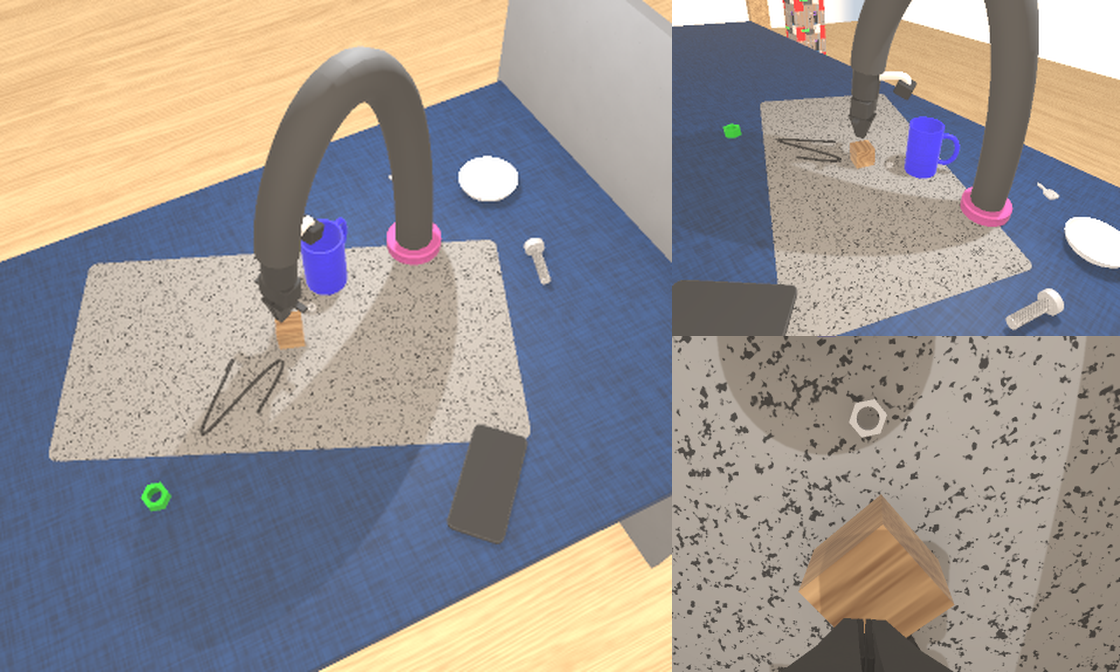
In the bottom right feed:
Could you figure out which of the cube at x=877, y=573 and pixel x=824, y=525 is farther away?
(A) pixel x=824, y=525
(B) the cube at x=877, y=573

A

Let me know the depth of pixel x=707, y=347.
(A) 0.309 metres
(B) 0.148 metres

B

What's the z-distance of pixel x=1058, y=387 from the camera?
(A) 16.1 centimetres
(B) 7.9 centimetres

A

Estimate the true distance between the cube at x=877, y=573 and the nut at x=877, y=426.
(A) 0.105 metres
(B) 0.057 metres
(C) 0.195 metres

B

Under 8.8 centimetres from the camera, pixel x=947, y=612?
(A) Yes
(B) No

B

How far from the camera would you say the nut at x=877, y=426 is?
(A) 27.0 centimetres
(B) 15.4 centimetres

B

